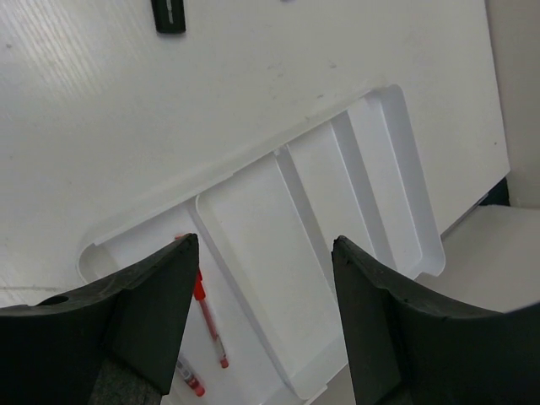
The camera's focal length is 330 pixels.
the spot at pixel column 446, row 210 range from camera (inches): 19.5
the spot at pixel column 92, row 72 depth (inches): 10.0
the spot at pixel column 249, row 208 depth (from camera) (inches): 13.1
depth reading for the spot at pixel column 424, row 342 (inches): 2.2
sensor-to-spot at pixel column 92, row 372 distance (inches): 2.7
closer one (the spot at pixel column 274, row 287, the spot at pixel column 453, row 187): spot at pixel column 274, row 287
